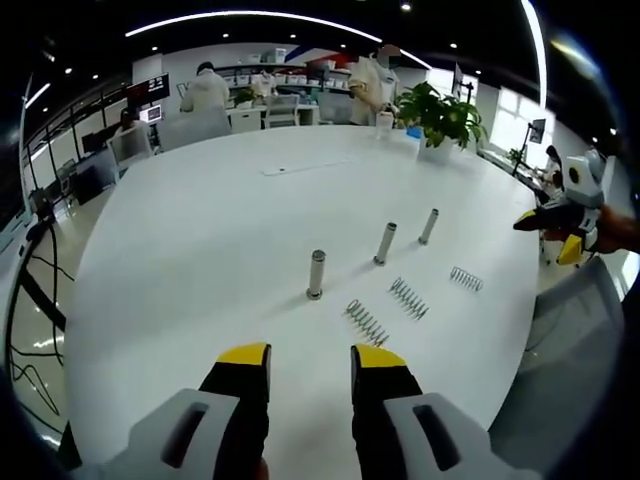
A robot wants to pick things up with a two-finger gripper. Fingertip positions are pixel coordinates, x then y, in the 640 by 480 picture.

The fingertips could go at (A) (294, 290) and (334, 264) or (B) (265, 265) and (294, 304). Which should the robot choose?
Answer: A

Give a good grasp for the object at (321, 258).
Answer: [[308, 266], [325, 289]]

